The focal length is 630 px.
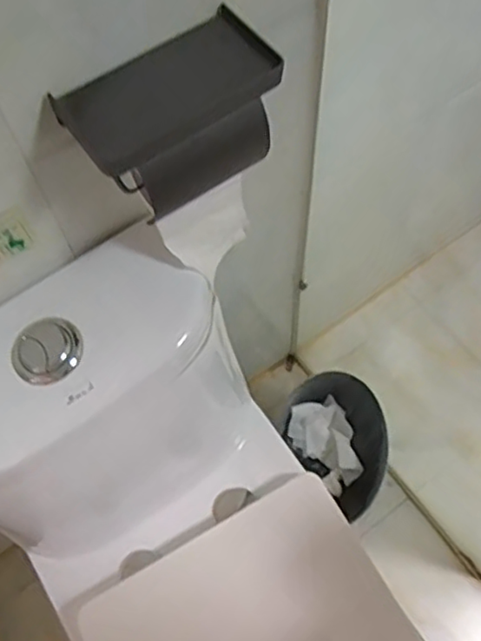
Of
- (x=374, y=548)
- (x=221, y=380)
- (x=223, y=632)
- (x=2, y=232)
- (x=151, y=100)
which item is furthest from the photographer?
(x=374, y=548)

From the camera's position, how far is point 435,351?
49.37 inches

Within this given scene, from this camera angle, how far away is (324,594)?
2.514 feet

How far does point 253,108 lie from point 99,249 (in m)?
0.241

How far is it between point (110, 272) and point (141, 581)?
37.3cm

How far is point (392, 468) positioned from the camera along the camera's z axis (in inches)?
45.64

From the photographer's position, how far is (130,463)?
85.0cm

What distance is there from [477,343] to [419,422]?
20.6 cm

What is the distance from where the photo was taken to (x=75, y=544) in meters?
0.827

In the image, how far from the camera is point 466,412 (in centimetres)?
119.5

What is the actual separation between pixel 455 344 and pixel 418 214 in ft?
0.916

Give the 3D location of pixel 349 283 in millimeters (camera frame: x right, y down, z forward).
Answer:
(230, -78, 1335)

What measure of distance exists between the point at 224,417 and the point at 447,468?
0.518 m

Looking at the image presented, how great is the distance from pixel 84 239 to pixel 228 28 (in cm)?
25.6

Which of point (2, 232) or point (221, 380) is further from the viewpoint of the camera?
point (221, 380)

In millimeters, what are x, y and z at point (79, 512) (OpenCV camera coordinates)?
(-211, 251, 832)

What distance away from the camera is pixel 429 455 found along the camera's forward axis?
117.0cm

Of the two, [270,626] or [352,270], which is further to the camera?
[352,270]

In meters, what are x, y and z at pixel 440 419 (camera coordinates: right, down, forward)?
(0.373, 0.185, 1.193)

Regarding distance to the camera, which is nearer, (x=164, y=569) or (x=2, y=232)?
(x=2, y=232)

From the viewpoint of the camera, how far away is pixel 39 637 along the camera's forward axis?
1110mm

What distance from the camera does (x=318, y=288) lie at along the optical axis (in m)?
1.318

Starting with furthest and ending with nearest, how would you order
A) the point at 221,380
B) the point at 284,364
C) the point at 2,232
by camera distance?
the point at 284,364, the point at 221,380, the point at 2,232
